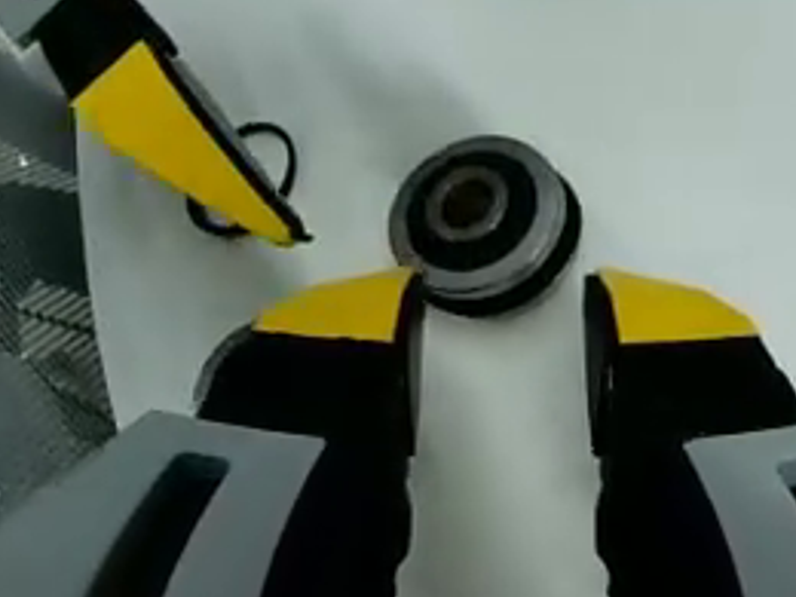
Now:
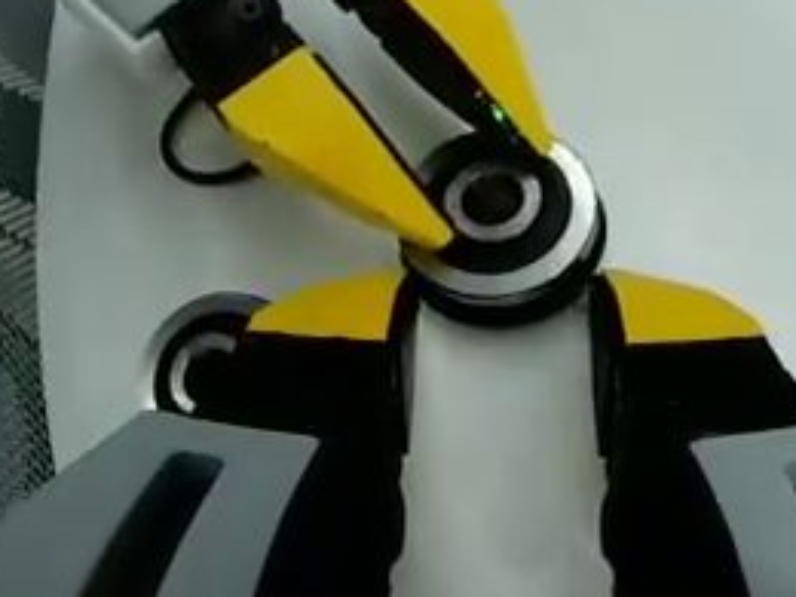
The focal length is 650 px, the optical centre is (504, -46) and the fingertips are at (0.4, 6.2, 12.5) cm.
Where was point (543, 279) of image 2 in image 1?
[519, 259]
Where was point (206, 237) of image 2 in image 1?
[236, 281]
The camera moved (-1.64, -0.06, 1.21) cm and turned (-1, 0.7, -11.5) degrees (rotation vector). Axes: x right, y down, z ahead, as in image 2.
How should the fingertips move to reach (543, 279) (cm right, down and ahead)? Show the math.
In image 1: (519, 259)
Lens distortion: too large to triangulate
Depth ≈ 11.0 cm
Right of the camera ≈ 0.7 cm
Down from the camera ≈ 6.0 cm
From the fingertips = (right, down, depth) − fingertips = (0.7, 6.0, 11.0) − (0.4, 6.2, 12.5) = (0.3, -0.2, -1.5) cm
Between the fingers? yes
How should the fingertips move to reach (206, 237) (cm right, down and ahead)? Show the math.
In image 1: (236, 281)
Lens distortion: too large to triangulate
Depth ≈ 14.4 cm
Right of the camera ≈ -7.7 cm
Down from the camera ≈ 7.3 cm
From the fingertips = (right, down, depth) − fingertips = (-7.7, 7.3, 14.4) − (0.4, 6.2, 12.5) = (-8.1, 1.1, 1.9) cm
Between the fingers? no
